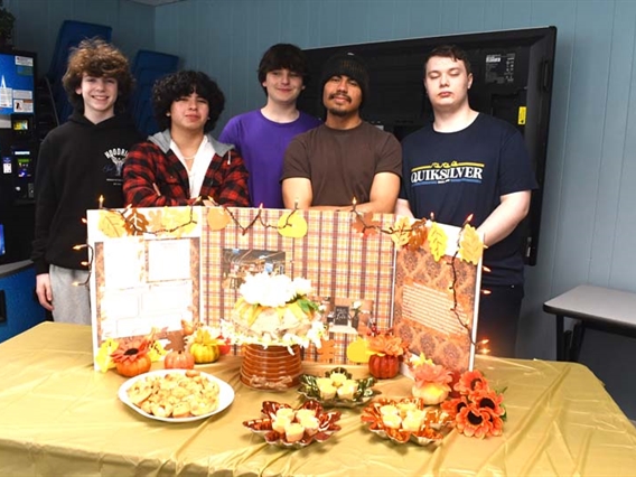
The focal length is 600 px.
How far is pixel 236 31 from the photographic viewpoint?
14.5ft

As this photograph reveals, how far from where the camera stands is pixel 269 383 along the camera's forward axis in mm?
1550

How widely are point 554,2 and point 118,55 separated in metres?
2.16

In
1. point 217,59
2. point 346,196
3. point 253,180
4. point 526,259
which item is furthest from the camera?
point 217,59

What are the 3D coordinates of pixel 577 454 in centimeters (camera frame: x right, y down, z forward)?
(55, 46, 129)

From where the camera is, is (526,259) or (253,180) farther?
(526,259)

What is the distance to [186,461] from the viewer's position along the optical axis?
4.06 ft

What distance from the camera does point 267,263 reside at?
1731 millimetres

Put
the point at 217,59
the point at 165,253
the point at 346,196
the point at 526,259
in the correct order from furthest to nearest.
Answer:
the point at 217,59
the point at 526,259
the point at 346,196
the point at 165,253

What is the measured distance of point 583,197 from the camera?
10.1ft

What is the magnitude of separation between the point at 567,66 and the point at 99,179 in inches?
91.4

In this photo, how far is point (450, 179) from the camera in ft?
7.12

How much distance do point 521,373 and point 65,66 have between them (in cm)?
342

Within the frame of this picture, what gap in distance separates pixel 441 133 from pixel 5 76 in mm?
2469

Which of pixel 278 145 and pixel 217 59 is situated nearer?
pixel 278 145

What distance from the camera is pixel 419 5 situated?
11.6 feet

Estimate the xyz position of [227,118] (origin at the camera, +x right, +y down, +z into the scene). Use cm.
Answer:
(-68, -91, 454)

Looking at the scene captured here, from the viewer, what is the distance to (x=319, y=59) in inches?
148

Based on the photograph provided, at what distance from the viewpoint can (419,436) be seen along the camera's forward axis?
1.30 metres

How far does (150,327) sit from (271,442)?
626 millimetres

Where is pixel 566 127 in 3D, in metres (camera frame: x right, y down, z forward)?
(1.27, -0.57, 3.08)

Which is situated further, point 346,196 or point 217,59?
point 217,59

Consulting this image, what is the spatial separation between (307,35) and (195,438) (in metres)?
3.26
